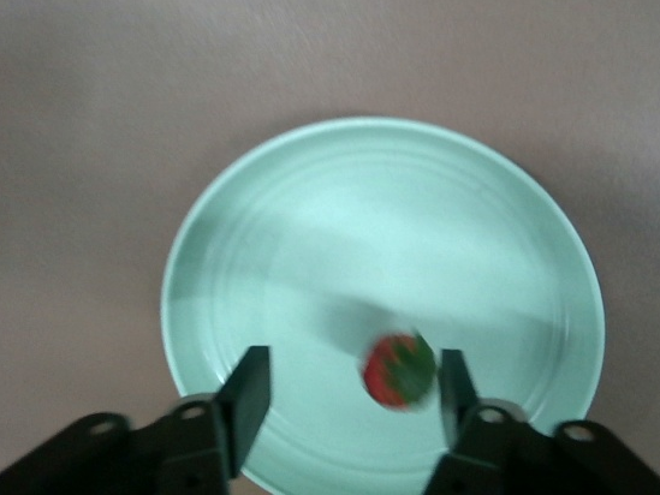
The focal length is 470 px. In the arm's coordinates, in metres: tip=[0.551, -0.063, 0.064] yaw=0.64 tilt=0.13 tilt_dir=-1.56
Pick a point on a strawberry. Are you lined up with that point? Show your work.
Strawberry: pixel (398, 370)
Going straight down, the gripper lands at: (372, 314)
Gap right in the picture ≈ 0.013 m
Gap up in the picture ≈ -0.016 m
Picture right, in the arm's axes = (cos(yaw), sin(yaw)) = (cos(0.64), sin(0.64)) = (0.802, 0.597)
Picture up, in the arm's axes = (-sin(yaw), cos(yaw)) = (-0.597, 0.802)
Move = gap right * picture right + gap up * picture up = 0.013 * (0.802, 0.597) + (-0.016) * (-0.597, 0.802) = (0.020, -0.005) m
Goal = tip + move = (0.551, -0.063) + (0.020, -0.005) = (0.571, -0.068) m
Distance to move = sqrt(0.020^2 + (-0.005)^2) = 0.021 m
Lined up (within 0.02 m)? 0.021 >= 0.02, so no
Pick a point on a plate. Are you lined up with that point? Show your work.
Plate: pixel (237, 231)
Going straight down, the gripper lands at: (372, 314)
Gap right in the picture ≈ -0.063 m
Gap up in the picture ≈ 0.043 m
Picture right, in the arm's axes = (cos(yaw), sin(yaw)) = (cos(0.64), sin(0.64)) = (0.802, 0.597)
Picture up, in the arm's axes = (-sin(yaw), cos(yaw)) = (-0.597, 0.802)
Move = gap right * picture right + gap up * picture up = -0.063 * (0.802, 0.597) + 0.043 * (-0.597, 0.802) = (-0.076, -0.003) m
Goal = tip + move = (0.551, -0.063) + (-0.076, -0.003) = (0.475, -0.066) m
Distance to move = sqrt((-0.076)^2 + (-0.003)^2) = 0.076 m
Lined up (within 0.02 m)? 0.076 >= 0.02, so no
